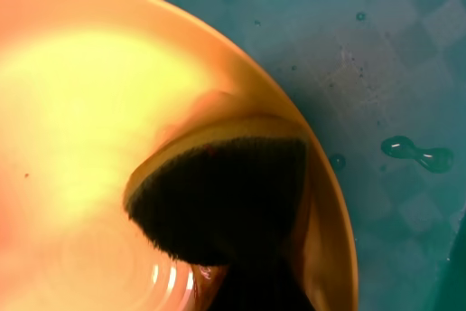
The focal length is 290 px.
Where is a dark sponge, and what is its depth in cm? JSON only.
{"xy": [221, 199], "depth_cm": 9.9}
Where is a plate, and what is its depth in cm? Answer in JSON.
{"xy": [72, 136], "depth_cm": 10.7}
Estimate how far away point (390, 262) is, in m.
0.106
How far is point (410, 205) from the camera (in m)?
0.103
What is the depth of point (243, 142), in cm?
9.7
